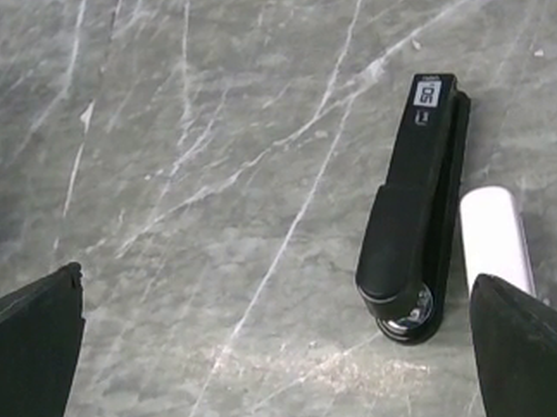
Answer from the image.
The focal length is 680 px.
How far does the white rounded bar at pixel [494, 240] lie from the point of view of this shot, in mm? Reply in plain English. Somewhere near 327 millimeters.
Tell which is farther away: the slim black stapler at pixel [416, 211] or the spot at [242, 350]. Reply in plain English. It would be the spot at [242, 350].
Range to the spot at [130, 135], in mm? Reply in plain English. Approximately 510 millimeters.
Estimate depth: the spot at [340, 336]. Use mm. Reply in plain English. 386 millimeters from the camera.
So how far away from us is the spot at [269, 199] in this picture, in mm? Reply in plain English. The depth is 439 millimeters.
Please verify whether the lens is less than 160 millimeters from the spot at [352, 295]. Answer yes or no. No.
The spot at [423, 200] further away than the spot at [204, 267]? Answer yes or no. No.
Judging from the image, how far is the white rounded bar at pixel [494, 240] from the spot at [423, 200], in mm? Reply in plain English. roughly 40 millimeters
